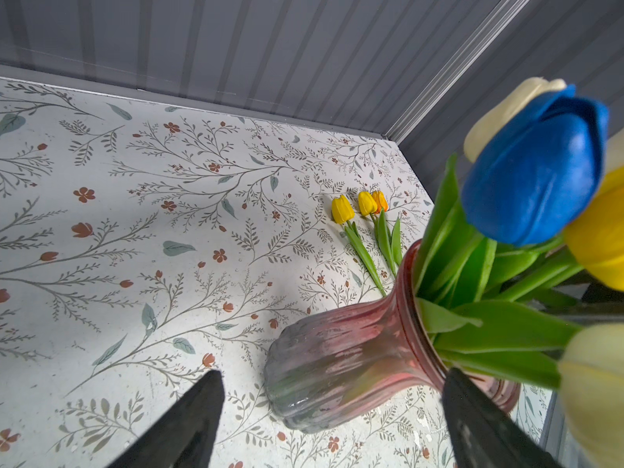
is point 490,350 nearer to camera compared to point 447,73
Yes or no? Yes
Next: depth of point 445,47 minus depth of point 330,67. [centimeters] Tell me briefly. Seen from the camera, point 445,47 lies further off than point 330,67 by about 8.7 cm.
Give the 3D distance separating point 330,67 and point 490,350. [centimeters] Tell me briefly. The Euclidean distance from point 330,67 to point 490,350 measures 52.1 cm.
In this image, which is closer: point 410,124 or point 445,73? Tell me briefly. Of point 410,124 and point 445,73, the camera is closer to point 445,73.
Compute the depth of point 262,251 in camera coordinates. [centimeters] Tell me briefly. Point 262,251 lies at roughly 35.8 cm from the camera.
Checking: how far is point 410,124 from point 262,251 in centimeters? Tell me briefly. In the real scene, point 410,124 and point 262,251 are separated by 60.9 cm, point to point.
